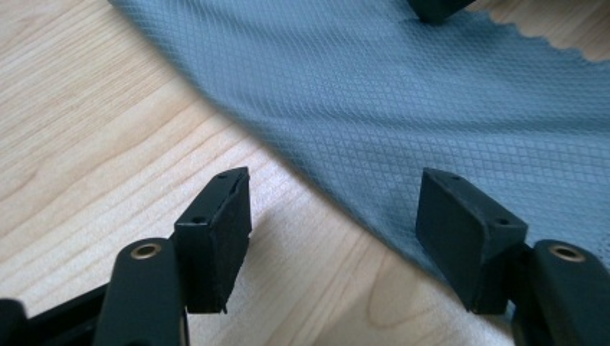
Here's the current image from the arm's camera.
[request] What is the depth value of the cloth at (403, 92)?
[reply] About 0.131 m from the camera.
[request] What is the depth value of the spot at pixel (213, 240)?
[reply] About 0.066 m from the camera.
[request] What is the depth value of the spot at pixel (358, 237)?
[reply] About 0.107 m from the camera.
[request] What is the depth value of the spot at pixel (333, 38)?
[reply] About 0.147 m from the camera.
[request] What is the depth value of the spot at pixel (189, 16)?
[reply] About 0.154 m from the camera.
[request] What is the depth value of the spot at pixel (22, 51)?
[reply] About 0.157 m from the camera.
